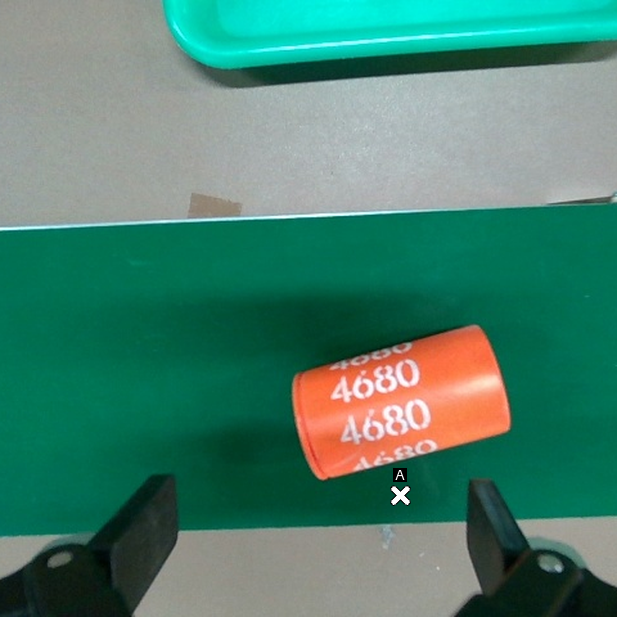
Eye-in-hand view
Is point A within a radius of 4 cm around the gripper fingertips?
no
